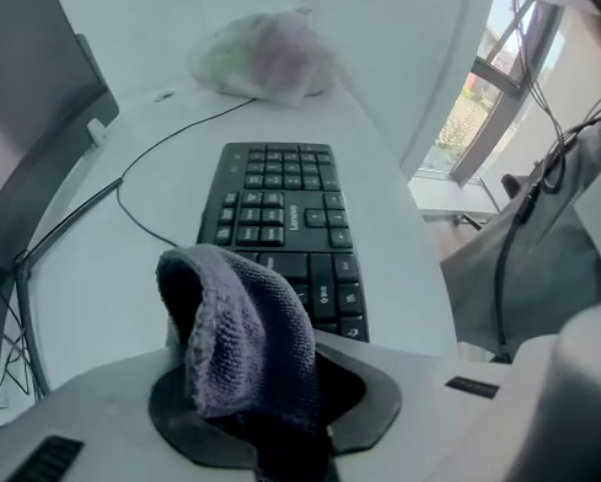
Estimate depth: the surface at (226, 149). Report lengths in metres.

0.195 m

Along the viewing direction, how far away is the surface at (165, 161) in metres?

0.209 m

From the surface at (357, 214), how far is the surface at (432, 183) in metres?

1.426 m

